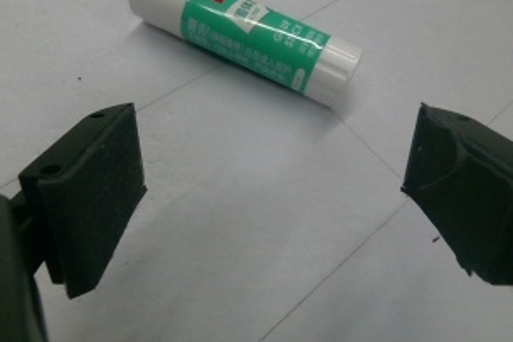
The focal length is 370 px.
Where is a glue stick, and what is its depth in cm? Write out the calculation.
Pixel: (243, 29)
Endpoints: (228, 59), (255, 1)
Size in pixels = √((255 − 228)² + (59 − 1)²) = 64 px
Real size ≈ 2.4 cm
Depth = focal length × real size / size in pixels = 370 × 2.4 / 64 = 13.9 cm
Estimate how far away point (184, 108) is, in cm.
14.6
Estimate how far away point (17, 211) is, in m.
0.07
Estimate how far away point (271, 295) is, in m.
0.12
